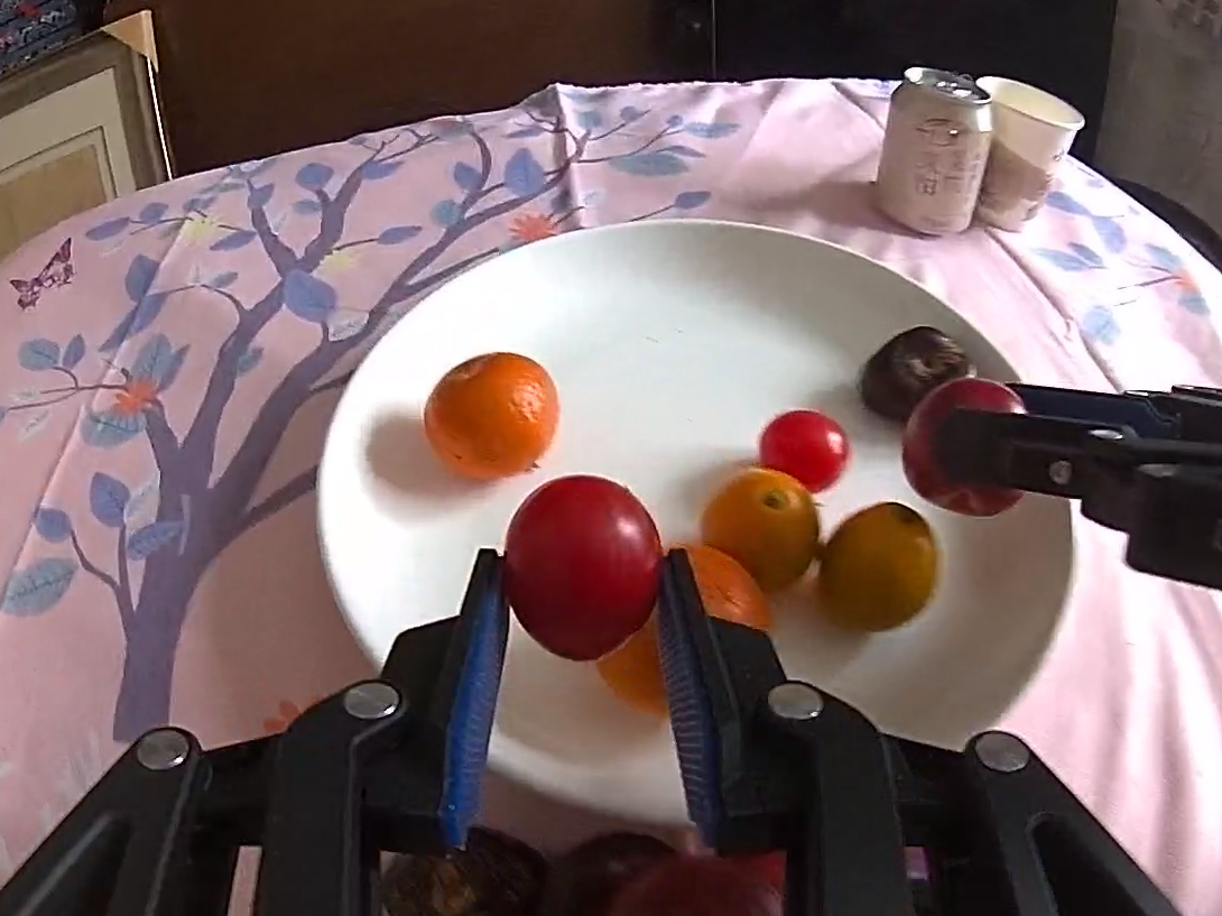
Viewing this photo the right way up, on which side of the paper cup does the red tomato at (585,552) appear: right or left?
Left.

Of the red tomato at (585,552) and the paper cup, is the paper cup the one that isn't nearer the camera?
Yes.

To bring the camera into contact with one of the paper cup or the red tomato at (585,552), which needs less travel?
The red tomato.

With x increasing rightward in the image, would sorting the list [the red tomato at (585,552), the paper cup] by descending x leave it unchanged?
No.

